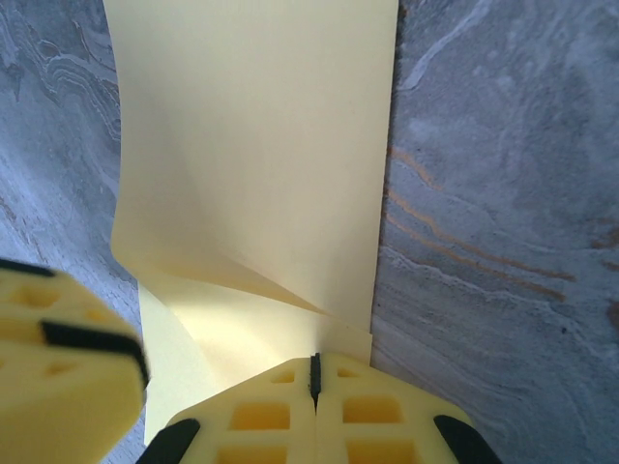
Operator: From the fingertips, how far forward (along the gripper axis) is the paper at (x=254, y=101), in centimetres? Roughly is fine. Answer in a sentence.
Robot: Projected onto the approach axis, the distance from the fingertips to the paper at (x=254, y=101) comes to 3 cm.
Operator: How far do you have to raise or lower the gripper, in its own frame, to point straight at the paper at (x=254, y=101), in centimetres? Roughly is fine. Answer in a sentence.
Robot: For the arm to point straight at the paper at (x=254, y=101), its up/down shift in the gripper's frame is 6 cm up.
